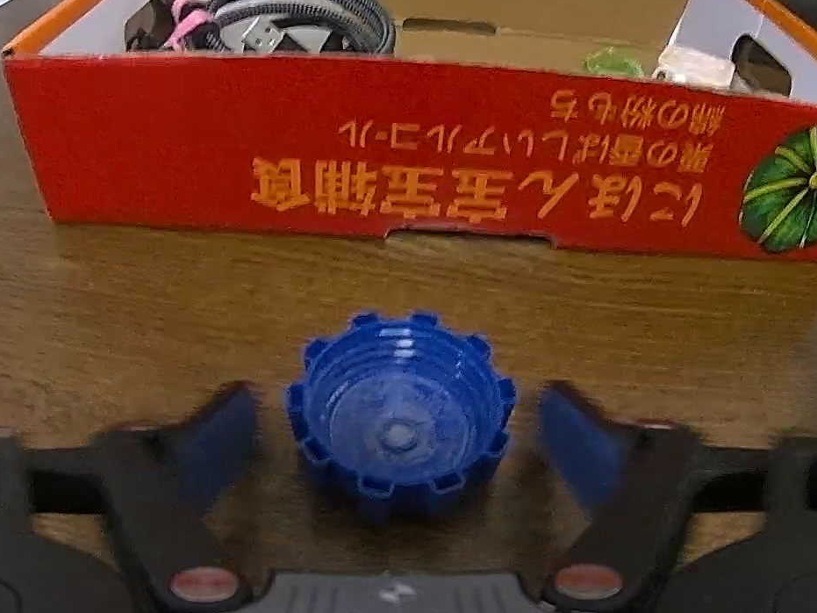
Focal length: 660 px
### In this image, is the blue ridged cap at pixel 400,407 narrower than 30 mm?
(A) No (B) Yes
(A) No

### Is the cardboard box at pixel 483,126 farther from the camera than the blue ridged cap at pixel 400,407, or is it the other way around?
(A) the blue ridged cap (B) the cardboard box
(B) the cardboard box

